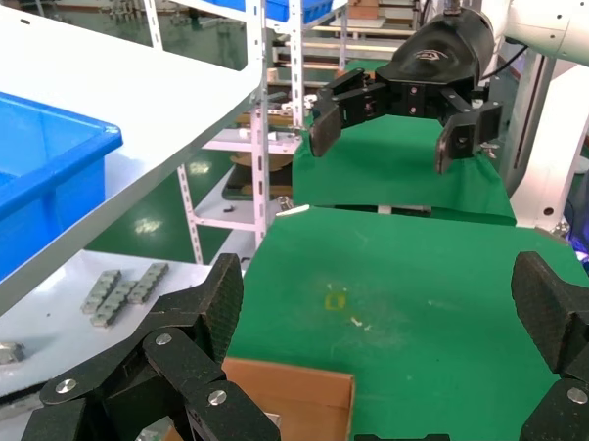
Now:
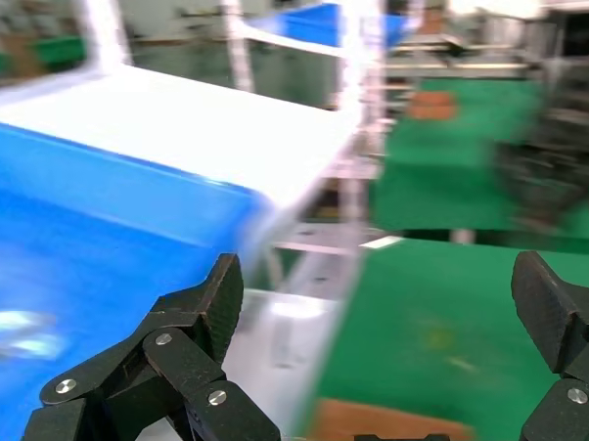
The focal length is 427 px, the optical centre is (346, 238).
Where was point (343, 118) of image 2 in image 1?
[245, 77]
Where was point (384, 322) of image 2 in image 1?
[287, 285]
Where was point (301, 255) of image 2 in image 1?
[224, 233]
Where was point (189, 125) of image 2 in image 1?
[72, 73]
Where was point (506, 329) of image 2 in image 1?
[404, 290]
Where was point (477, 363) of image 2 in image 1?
[375, 321]
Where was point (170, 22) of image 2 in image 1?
out of view
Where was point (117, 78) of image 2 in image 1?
out of view
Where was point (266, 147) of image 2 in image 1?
[158, 99]
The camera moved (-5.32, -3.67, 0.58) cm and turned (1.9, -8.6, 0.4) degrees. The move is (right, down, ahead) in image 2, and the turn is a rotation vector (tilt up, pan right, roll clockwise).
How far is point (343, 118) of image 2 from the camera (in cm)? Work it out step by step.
Match in image 1: (245, 77)
Lens distortion: small
Corrected for the turn = (245, 77) rotated by (-1.9, 8.6, -0.4) degrees = (311, 97)
Shift in x = 311 - 343 = -32 px
Pixels from centre = 311 - 346 = -35 px
Depth = (focal length * move right - pixels from centre * move ahead) / shift = (427 * (-5.32) - (-35) * 0.58) / (-32) = (-2271.64 - (-20.3)) / (-32) = -2251.34 / (-32) = 70.4 cm
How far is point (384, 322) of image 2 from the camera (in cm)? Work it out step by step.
Match in image 1: (287, 285)
Lens distortion: small
Corrected for the turn = (287, 285) rotated by (-1.9, 8.6, -0.4) degrees = (352, 299)
Shift in x = 352 - 384 = -32 px
Pixels from centre = 352 - 346 = 6 px
Depth = (focal length * move right - pixels from centre * move ahead) / shift = (427 * (-5.32) - 6 * 0.58) / (-32) = (-2271.64 - 3.48) / (-32) = -2275.12 / (-32) = 71.1 cm
